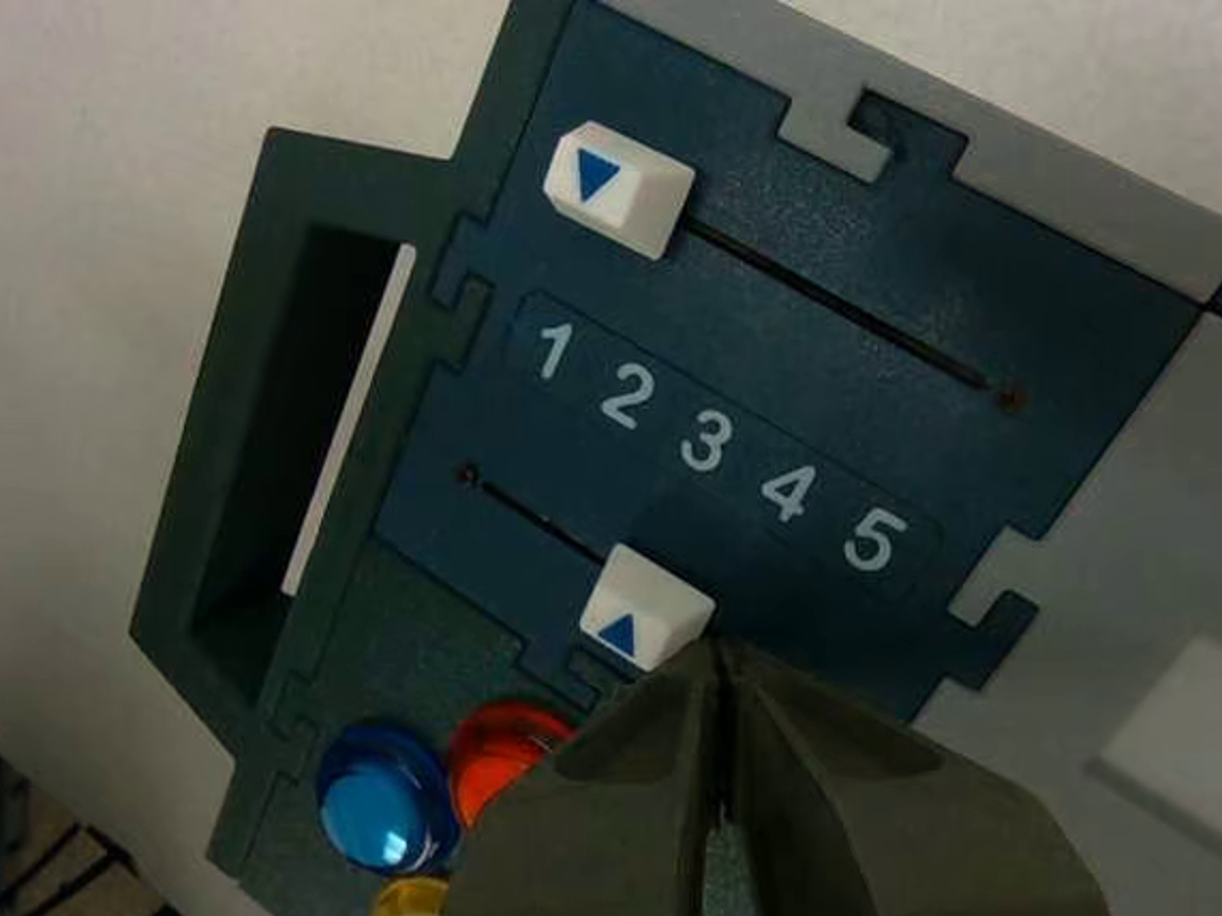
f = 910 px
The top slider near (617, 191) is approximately 0.019 m in width.
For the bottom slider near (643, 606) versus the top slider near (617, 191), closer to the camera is the top slider.
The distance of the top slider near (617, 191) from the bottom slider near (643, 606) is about 0.063 m.
